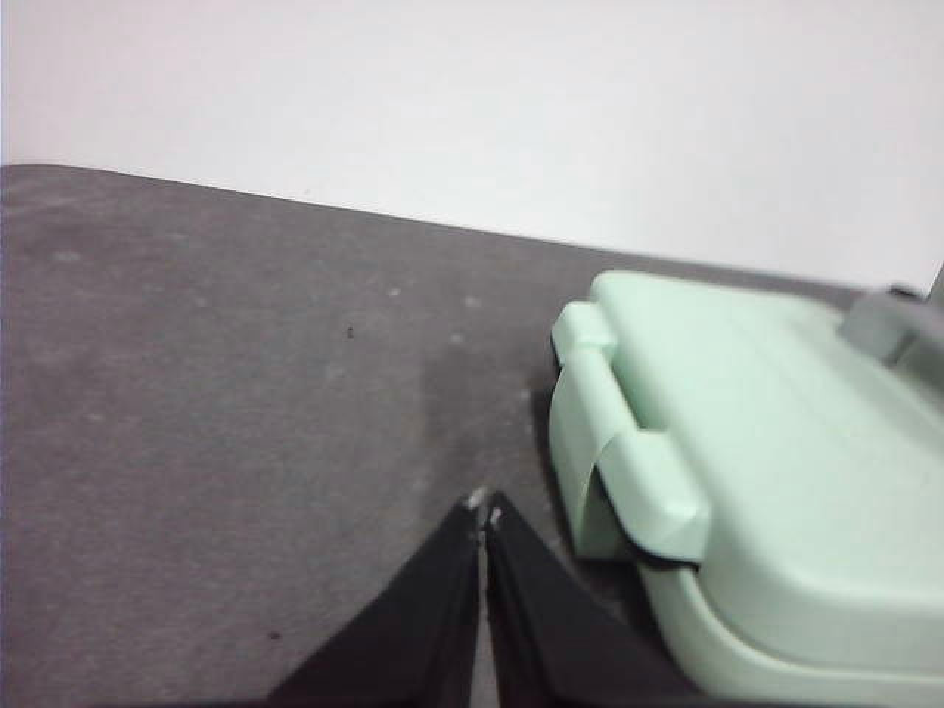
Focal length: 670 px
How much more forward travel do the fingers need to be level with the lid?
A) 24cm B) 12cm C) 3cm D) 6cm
B
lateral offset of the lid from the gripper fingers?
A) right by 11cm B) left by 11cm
A
